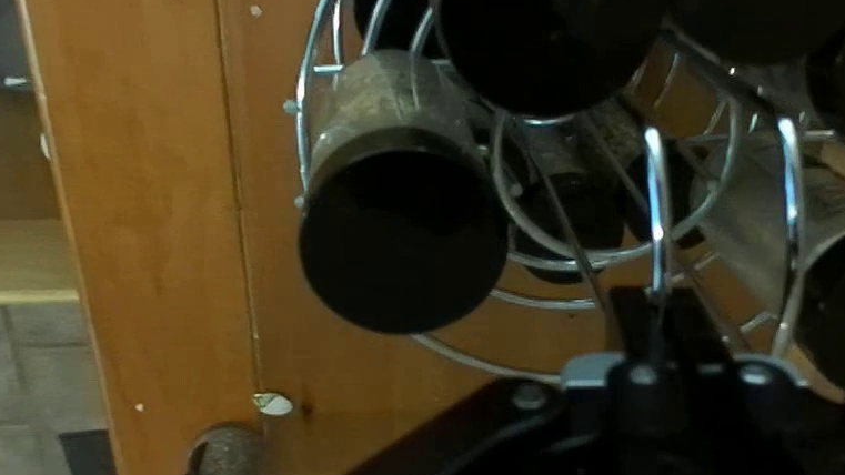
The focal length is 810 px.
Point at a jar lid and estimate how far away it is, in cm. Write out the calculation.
Position in the image: (404, 221)
Opposite edges: (357, 139), (440, 327)
Apparent size = sqrt((440 - 357)^2 + (327 - 139)^2) = 206 px
True size ≈ 4.3 cm
Distance = focal length * true size / apparent size = 810 * 4.3 / 206 = 16.9 cm
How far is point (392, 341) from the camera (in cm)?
43.5
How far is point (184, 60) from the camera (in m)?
0.359
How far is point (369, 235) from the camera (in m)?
0.163
